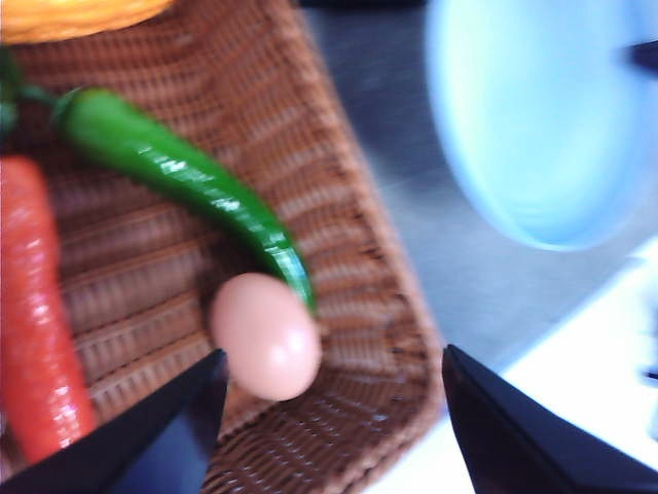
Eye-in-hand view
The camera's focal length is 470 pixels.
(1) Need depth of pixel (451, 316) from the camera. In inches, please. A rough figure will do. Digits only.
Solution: 12
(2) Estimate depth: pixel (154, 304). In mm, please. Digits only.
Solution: 219
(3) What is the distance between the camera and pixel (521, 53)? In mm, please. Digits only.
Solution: 317
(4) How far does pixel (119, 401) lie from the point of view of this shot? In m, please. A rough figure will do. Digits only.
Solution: 0.21
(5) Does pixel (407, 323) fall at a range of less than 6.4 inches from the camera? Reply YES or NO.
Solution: NO
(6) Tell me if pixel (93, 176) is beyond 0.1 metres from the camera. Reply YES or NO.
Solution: YES
